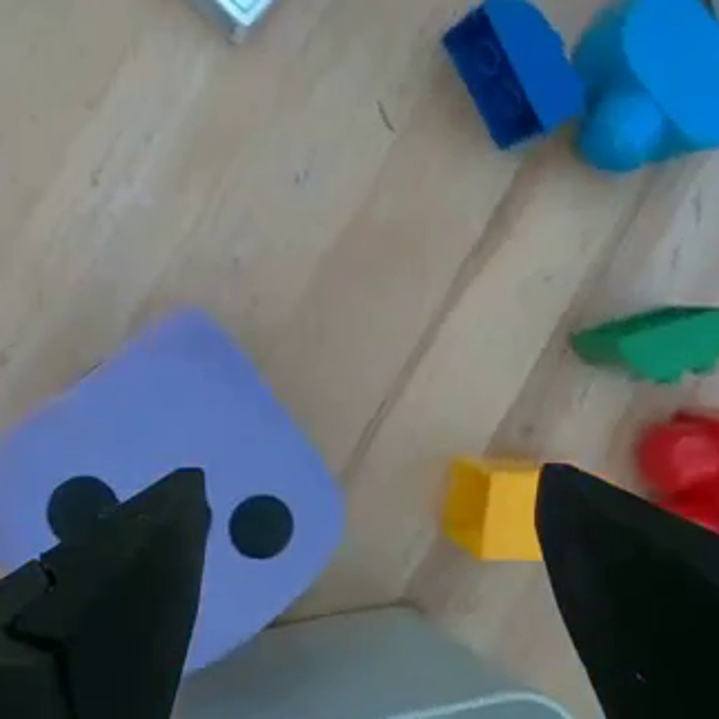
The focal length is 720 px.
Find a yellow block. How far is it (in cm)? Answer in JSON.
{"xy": [488, 513], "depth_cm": 25.2}
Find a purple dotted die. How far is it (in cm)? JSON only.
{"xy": [172, 408], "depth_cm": 17.3}
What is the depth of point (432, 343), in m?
0.275
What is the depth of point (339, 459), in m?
0.269
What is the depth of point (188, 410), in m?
0.174
